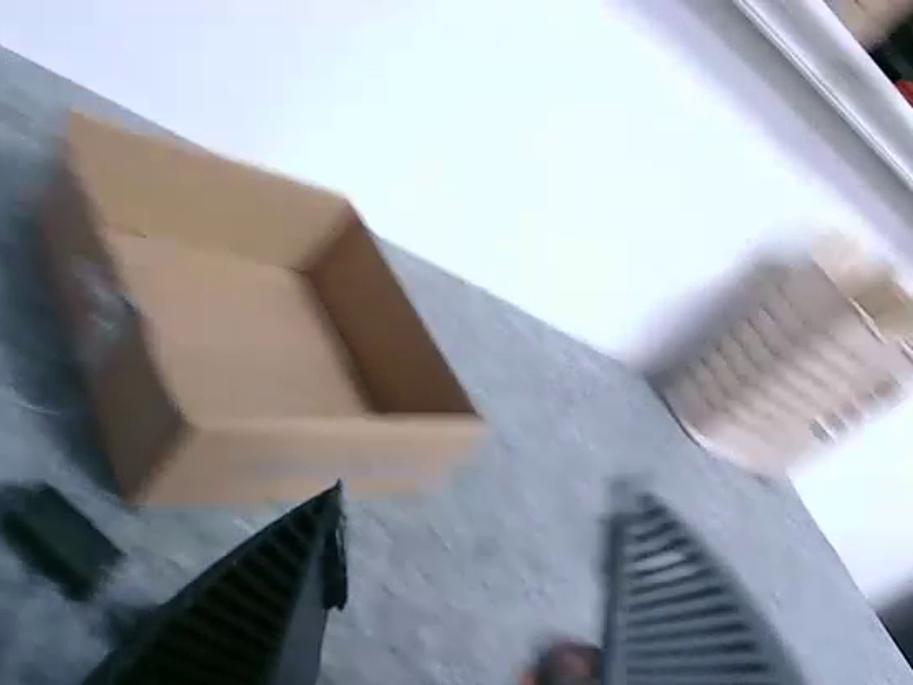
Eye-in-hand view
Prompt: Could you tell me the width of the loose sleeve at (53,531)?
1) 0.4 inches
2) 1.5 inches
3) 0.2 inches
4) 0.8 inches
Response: 4)

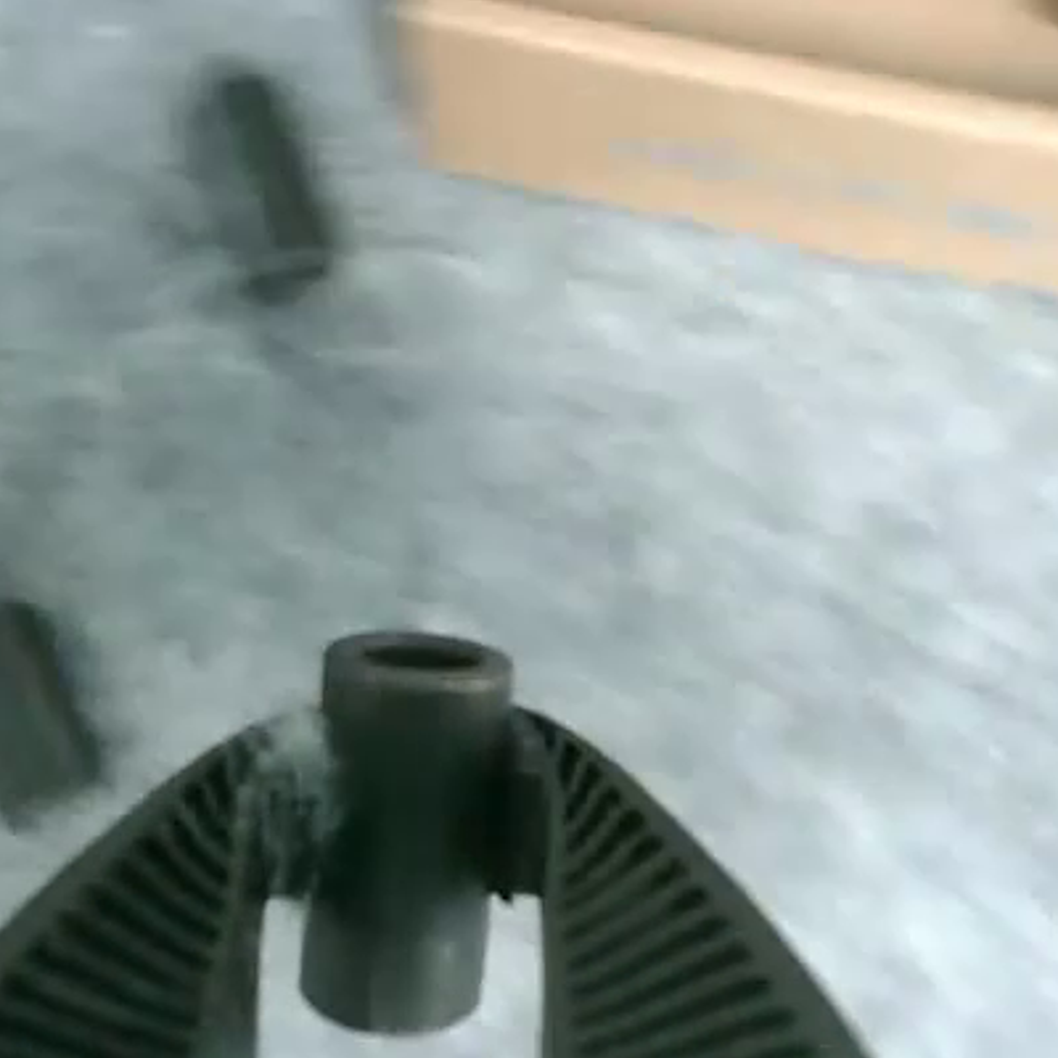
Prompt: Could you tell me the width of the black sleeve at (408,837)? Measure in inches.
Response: 0.7 inches.

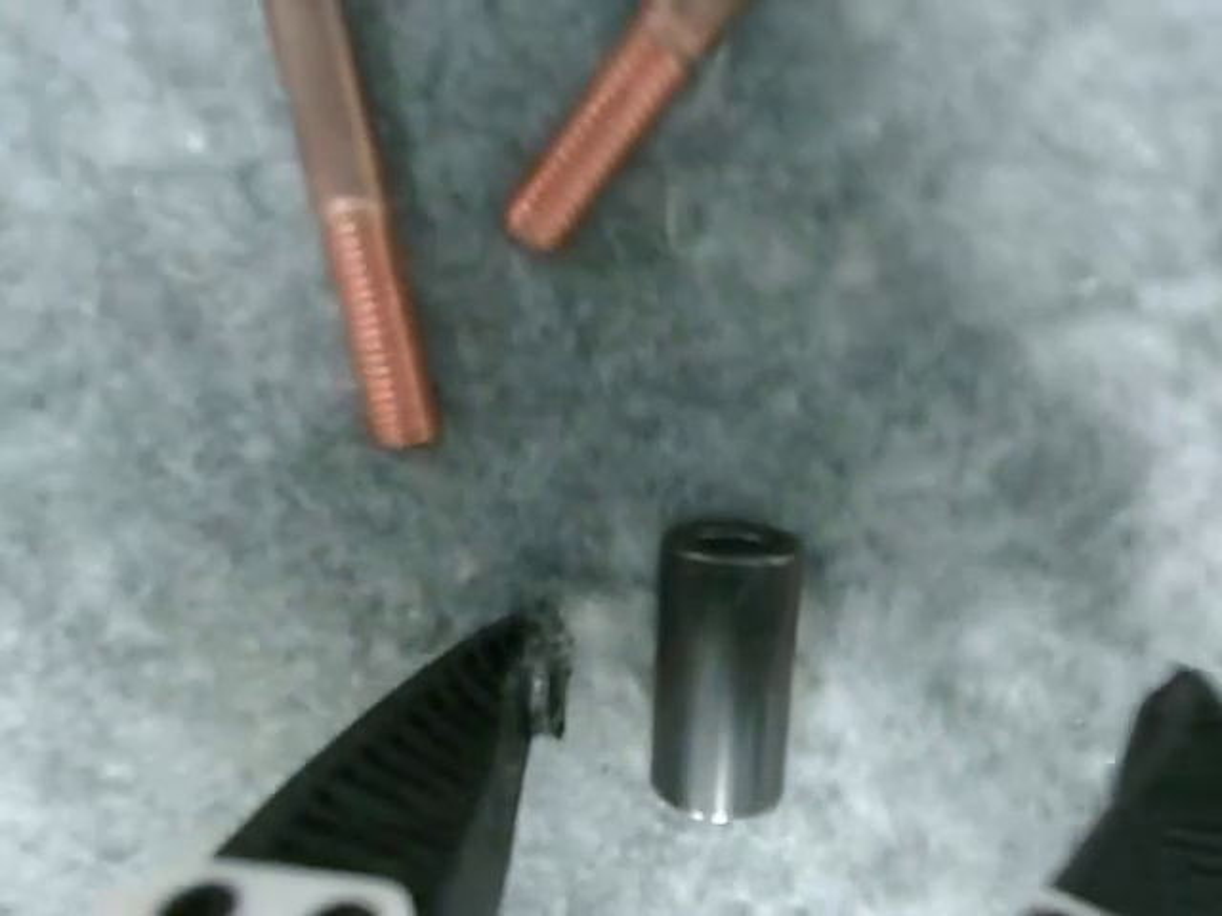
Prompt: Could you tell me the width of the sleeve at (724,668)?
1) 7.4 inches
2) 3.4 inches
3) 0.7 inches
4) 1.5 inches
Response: 3)

